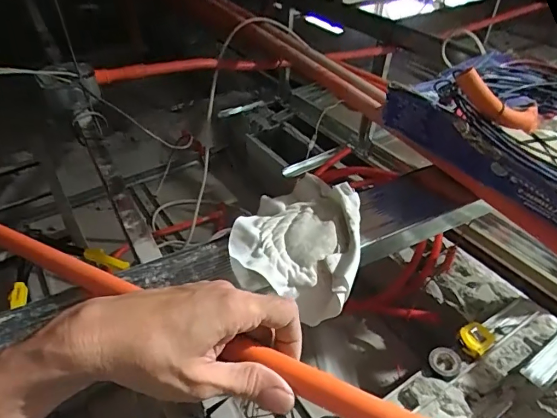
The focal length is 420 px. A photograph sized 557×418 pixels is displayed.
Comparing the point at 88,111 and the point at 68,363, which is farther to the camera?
the point at 88,111

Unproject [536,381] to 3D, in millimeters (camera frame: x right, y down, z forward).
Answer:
(508, 339, 827)

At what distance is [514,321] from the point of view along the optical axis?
0.973m

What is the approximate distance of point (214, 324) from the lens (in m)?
0.253

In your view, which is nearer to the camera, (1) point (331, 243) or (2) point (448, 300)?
(1) point (331, 243)

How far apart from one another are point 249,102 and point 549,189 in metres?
1.583

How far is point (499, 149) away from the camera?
0.419 metres

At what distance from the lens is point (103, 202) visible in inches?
62.50

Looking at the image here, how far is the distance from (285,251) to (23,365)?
0.774 ft

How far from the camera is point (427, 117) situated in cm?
48.4

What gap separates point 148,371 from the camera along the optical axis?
9.36 inches

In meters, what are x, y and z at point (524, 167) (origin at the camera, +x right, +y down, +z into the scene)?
(0.237, -0.040, 0.403)

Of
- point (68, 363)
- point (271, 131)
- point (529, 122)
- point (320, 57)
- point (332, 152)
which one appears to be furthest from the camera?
point (271, 131)

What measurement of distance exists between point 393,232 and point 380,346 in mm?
807

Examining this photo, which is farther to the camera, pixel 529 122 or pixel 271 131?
pixel 271 131

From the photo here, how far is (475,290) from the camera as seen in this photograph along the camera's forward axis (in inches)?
41.04

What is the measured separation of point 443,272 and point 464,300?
83mm

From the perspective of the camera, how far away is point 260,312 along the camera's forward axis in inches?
10.69

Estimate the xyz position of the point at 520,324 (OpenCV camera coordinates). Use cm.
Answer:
(55.3, 26.4, 96.2)

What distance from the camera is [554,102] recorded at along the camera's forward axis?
24.42 inches

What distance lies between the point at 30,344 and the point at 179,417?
0.862 metres

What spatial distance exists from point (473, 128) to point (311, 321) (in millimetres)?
262

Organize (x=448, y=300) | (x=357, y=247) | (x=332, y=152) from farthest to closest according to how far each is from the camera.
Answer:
(x=332, y=152), (x=448, y=300), (x=357, y=247)
